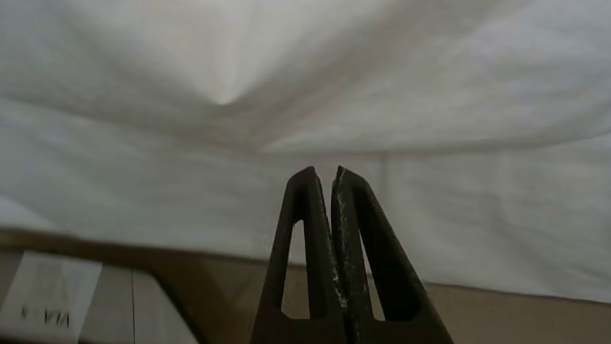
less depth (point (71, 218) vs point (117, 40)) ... Point (117, 40)
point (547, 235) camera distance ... 0.344 m
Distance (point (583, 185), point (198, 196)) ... 0.281 m
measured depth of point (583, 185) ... 0.300 m
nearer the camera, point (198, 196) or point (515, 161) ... Point (515, 161)
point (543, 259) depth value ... 0.374 m
